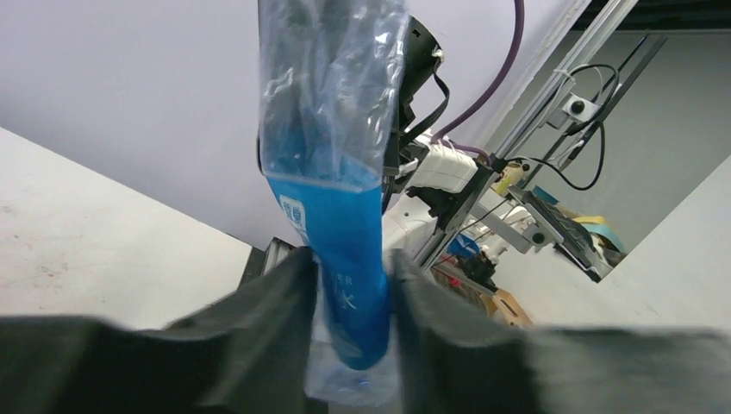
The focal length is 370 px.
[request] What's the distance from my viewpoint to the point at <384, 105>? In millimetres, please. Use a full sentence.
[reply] The camera sees the point at <384, 105> at a depth of 98 mm.
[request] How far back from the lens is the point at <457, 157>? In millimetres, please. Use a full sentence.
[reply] The z-distance from the camera to the point at <457, 157> is 494 mm.
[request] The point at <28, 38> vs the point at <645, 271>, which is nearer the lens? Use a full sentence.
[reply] Out of the point at <28, 38> and the point at <645, 271>, closest to the camera is the point at <28, 38>.
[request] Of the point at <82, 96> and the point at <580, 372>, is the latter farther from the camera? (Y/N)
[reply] N
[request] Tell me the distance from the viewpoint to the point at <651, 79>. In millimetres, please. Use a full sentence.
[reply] From the look of it, the point at <651, 79> is 2665 mm from the camera.
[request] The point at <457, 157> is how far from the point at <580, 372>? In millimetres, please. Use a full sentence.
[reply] A string stretched from the point at <580, 372> to the point at <457, 157> would measure 483 mm.
